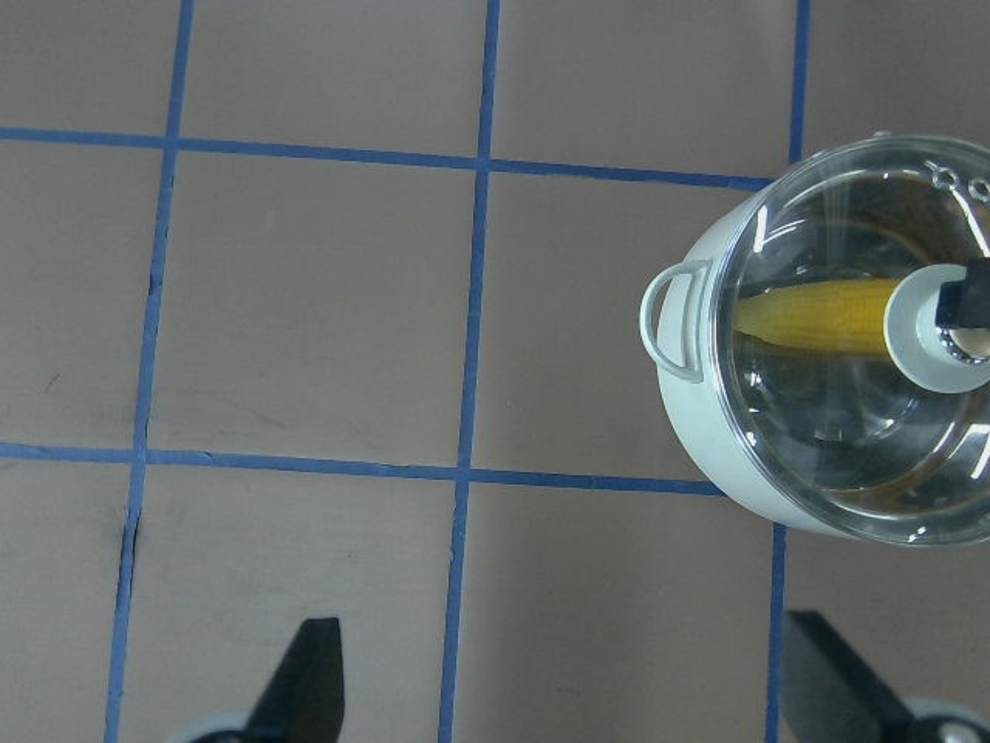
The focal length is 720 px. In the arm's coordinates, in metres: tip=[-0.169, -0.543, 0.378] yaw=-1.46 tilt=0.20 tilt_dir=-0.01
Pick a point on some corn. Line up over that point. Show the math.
Corn: pixel (826, 316)
Going straight down, the gripper lands at: (504, 496)
Gap right in the picture ≈ 0.206 m
Gap up in the picture ≈ 0.120 m
Picture right, in the arm's axes = (cos(yaw), sin(yaw)) = (cos(-1.46), sin(-1.46)) = (0.111, -0.994)
Picture up, in the arm's axes = (-sin(yaw), cos(yaw)) = (0.994, 0.111)
Move = gap right × picture right + gap up × picture up = 0.206 × (0.111, -0.994) + 0.120 × (0.994, 0.111) = (0.142, -0.191) m
Target = tip + move = (-0.169, -0.543) + (0.142, -0.191) = (-0.027, -0.734) m
Length of the move = √(0.142² + (-0.191)²) = 0.238 m
Lined up to begin with (within 0.02 m)? 0.238 ≥ 0.02, so no
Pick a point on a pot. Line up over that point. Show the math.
Pot: pixel (815, 344)
Going straight down, the gripper lands at: (504, 496)
Gap right in the picture ≈ 0.204 m
Gap up in the picture ≈ 0.103 m
Picture right, in the arm's axes = (cos(yaw), sin(yaw)) = (cos(-1.46), sin(-1.46)) = (0.111, -0.994)
Picture up, in the arm's axes = (-sin(yaw), cos(yaw)) = (0.994, 0.111)
Move = gap right × picture right + gap up × picture up = 0.204 × (0.111, -0.994) + 0.103 × (0.994, 0.111) = (0.125, -0.191) m
Target = tip + move = (-0.169, -0.543) + (0.125, -0.191) = (-0.044, -0.734) m
Length of the move = √(0.125² + (-0.191)²) = 0.228 m
Lined up to begin with (within 0.02 m)? 0.228 ≥ 0.02, so no
